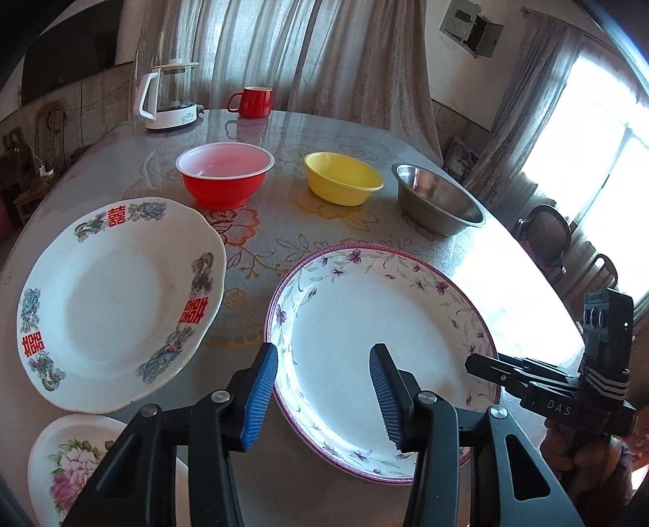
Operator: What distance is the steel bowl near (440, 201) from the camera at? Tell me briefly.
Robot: Somewhere near 0.382 m.
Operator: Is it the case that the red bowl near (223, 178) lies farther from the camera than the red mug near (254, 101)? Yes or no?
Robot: no
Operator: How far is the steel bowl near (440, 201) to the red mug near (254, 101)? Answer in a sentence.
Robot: I'd say 0.523 m.
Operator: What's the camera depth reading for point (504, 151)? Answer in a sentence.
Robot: I'd say 1.603 m.
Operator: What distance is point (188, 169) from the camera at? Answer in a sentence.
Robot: The camera is 0.235 m from point (188, 169).
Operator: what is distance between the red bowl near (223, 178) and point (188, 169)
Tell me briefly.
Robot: Straight line: 0.072 m.
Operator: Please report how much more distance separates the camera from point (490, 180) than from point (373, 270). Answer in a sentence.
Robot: I'd say 1.593 m.
